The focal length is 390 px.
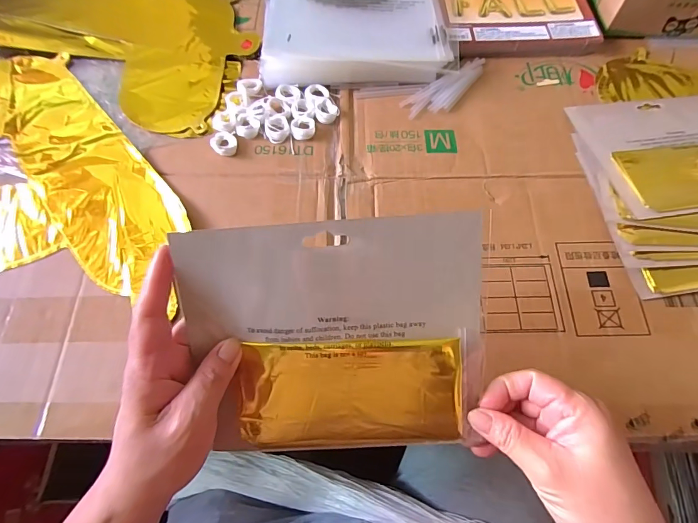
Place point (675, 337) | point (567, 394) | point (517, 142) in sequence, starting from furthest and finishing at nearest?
point (517, 142), point (675, 337), point (567, 394)

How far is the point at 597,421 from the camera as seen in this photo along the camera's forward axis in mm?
235

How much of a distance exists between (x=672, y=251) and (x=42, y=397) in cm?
56.7

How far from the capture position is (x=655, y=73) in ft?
1.517

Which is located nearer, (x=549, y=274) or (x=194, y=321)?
(x=194, y=321)

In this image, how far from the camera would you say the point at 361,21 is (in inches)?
18.86

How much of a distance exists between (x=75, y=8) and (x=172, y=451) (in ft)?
2.090

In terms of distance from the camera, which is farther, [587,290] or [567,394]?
[587,290]

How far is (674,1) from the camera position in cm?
44.7

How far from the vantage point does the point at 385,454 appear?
49.0 centimetres

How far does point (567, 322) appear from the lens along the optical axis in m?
0.351

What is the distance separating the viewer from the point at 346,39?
46.5cm

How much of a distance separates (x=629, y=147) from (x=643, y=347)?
8.10 inches

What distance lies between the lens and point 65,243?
393 millimetres

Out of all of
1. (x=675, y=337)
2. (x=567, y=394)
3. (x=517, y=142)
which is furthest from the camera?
(x=517, y=142)

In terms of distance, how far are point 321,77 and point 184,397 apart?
1.243 ft

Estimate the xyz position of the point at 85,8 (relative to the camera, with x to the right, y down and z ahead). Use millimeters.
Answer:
(-374, -360, 547)

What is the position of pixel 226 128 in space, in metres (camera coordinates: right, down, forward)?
(-0.136, -0.149, 0.433)

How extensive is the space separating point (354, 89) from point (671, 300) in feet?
1.284

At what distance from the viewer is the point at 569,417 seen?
24.3cm

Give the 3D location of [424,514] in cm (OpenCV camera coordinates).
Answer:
(7.5, 25.0, 39.8)

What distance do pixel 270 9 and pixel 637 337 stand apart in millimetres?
550

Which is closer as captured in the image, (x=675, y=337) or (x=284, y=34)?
(x=675, y=337)
